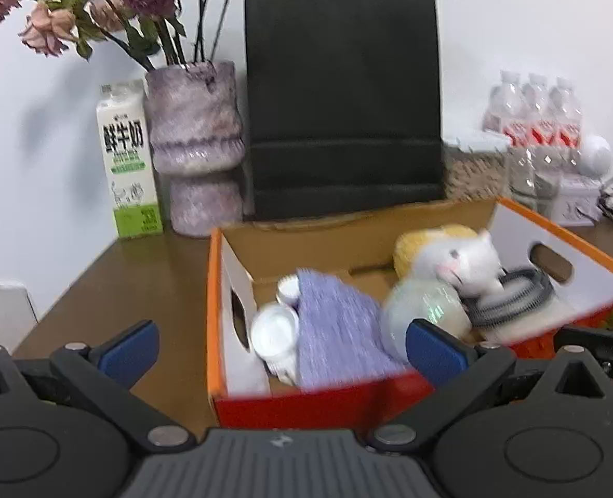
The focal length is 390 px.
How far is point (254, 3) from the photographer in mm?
417

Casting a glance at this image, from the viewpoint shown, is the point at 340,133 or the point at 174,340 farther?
the point at 340,133

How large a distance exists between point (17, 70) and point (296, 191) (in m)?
0.58

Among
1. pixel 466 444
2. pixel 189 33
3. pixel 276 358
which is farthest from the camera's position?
pixel 189 33

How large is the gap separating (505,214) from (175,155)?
1.359 feet

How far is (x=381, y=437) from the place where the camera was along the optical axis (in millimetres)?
61

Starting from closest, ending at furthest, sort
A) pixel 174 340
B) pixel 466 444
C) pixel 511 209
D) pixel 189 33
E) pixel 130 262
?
pixel 466 444 < pixel 174 340 < pixel 511 209 < pixel 130 262 < pixel 189 33

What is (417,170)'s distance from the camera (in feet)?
1.63

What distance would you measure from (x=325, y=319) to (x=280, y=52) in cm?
34.1

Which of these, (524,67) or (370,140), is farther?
(524,67)

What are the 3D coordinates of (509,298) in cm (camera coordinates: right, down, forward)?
(15.7, 3.9, 26.9)

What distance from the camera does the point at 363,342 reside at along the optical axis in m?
0.28

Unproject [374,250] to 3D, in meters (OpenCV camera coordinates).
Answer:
(0.072, 0.002, 0.408)

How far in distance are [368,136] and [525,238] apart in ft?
0.77

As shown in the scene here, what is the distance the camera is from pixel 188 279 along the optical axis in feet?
1.40

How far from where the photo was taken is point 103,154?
1.610 feet

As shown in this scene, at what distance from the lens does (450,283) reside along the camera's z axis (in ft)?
0.94

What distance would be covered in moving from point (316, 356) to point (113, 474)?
0.21 metres

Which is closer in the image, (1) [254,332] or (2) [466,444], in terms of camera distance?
(2) [466,444]

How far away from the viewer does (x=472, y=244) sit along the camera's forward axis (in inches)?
11.71

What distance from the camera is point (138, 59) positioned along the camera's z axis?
426 mm

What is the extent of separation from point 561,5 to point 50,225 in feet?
3.49

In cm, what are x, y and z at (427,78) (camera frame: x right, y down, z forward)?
(15.7, -21.4, 44.3)
